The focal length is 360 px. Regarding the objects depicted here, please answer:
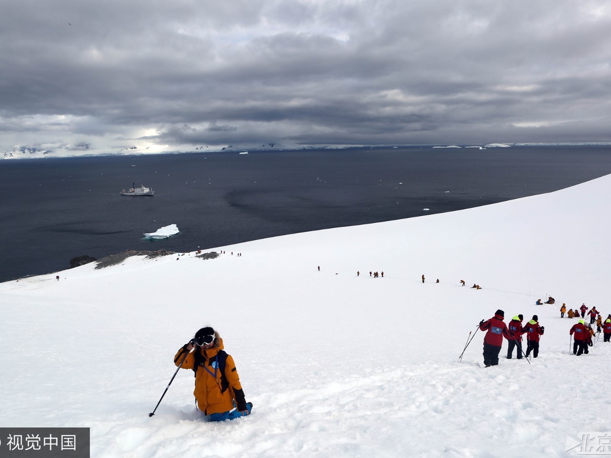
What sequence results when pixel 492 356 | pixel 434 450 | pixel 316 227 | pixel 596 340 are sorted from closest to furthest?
1. pixel 434 450
2. pixel 492 356
3. pixel 596 340
4. pixel 316 227

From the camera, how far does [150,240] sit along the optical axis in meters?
65.2

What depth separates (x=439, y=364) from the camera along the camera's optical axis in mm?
9945

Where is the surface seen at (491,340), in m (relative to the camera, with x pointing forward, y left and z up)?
(9.46, -4.98, -2.98)

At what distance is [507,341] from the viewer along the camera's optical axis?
41.3 ft

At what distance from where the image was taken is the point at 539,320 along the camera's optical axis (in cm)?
1726

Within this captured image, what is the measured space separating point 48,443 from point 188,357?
83.3 inches

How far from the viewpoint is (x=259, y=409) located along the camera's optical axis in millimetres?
6593

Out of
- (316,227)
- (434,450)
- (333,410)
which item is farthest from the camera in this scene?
(316,227)

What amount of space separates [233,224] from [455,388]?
71.9 m

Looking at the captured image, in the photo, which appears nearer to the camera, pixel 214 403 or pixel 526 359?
pixel 214 403

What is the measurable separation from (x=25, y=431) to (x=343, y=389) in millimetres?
5536

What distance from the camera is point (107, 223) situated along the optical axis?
8058cm

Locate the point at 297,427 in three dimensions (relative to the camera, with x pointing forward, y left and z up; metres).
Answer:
(5.82, 0.12, -3.21)

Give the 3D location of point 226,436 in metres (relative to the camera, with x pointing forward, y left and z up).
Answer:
(5.31, 1.15, -3.04)

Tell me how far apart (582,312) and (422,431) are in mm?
17061

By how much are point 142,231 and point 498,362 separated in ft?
242

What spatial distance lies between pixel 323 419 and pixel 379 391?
1994mm

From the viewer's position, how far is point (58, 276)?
36950 millimetres

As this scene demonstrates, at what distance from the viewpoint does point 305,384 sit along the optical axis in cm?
800

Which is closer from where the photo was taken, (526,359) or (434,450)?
(434,450)

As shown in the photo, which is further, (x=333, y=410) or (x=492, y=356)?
(x=492, y=356)

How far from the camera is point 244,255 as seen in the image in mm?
39299
